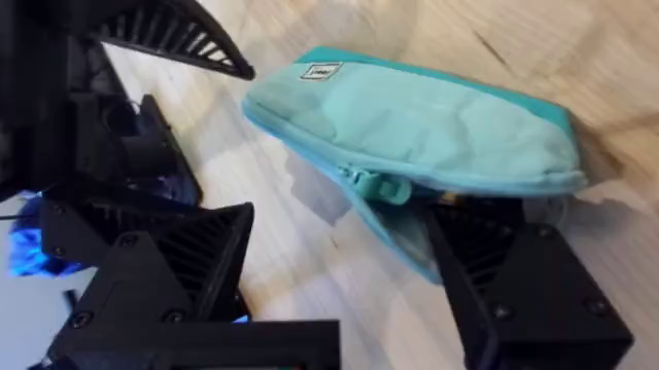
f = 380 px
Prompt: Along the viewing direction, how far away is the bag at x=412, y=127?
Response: approximately 19.6 centimeters

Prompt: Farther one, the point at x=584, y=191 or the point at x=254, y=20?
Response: the point at x=254, y=20

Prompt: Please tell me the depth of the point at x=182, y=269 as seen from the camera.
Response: approximately 13.6 centimeters

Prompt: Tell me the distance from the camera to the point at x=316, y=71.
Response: approximately 28.2 centimeters

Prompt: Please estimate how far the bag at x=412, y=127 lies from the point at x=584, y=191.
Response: approximately 10.7 centimeters

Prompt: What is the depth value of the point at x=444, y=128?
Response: approximately 18.7 centimeters

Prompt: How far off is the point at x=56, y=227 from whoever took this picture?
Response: approximately 22.2 centimeters

